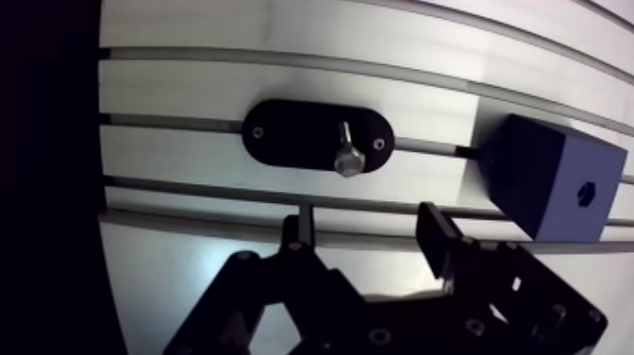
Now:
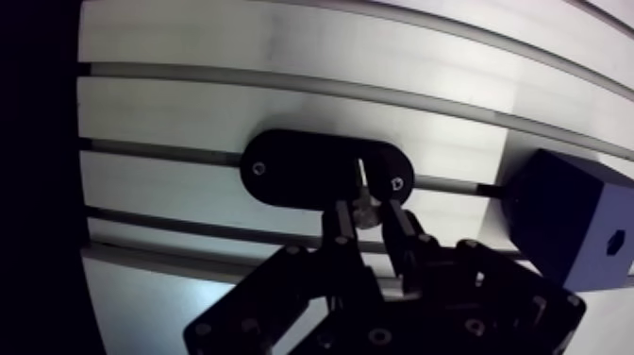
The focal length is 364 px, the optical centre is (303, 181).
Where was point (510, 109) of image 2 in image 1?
[480, 77]
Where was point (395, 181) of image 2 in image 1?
[377, 141]
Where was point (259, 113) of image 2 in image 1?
[258, 86]
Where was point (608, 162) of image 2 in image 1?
[580, 128]
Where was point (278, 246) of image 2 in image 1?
[277, 205]
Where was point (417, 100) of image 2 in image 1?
[395, 72]
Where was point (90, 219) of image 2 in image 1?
[107, 187]
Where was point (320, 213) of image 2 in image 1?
[313, 172]
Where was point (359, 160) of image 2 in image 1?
[345, 122]
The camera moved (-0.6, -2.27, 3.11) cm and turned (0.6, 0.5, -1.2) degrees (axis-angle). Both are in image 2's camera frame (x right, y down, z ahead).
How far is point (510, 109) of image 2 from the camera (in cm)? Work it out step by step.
Same point in image 1: (480, 77)
Lens distortion: too large to triangulate
Depth by eye ≈ 20.6 cm
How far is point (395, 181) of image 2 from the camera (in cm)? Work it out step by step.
Same point in image 1: (377, 141)
Lens distortion: small
Corrected for the turn = (377, 141) rotated by (-0.6, -0.5, 1.2) degrees = (374, 146)
Shift in y = 146 - 181 = -35 px
Pixels from centre = 146 - 181 = -35 px
Depth = (focal length * move down - pixels from centre * move ahead) / shift = (364 * (-2.27) - (-35) * 3.11) / (-35) = (-826.28 - (-108.85)) / (-35) = -717.43 / (-35) = 20.5 cm
